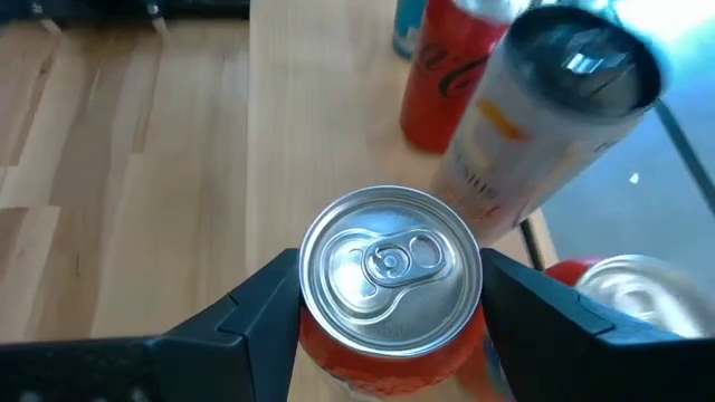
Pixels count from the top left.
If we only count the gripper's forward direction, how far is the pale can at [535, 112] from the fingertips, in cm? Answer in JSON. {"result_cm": 2.7}
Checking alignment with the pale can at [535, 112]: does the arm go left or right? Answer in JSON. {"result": "right"}
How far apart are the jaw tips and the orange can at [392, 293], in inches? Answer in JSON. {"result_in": 0.6}
